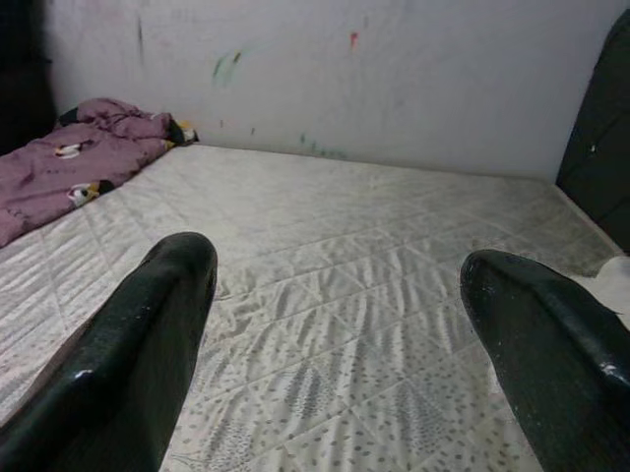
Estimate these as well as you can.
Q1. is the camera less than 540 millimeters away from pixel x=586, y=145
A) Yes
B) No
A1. B

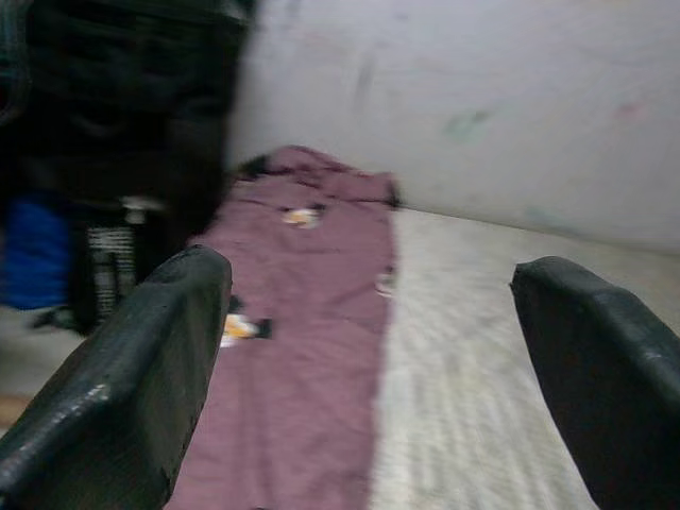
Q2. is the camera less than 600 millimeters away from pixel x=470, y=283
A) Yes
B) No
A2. B

